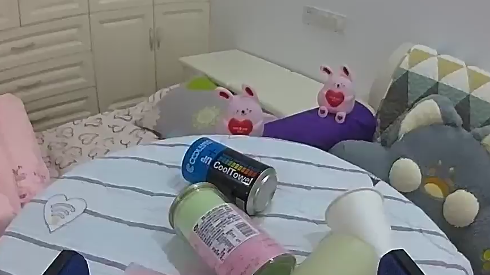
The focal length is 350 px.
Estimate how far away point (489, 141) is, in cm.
70.9
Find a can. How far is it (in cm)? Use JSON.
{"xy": [246, 258], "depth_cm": 29.0}
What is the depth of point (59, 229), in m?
0.379
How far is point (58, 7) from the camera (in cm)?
158.7
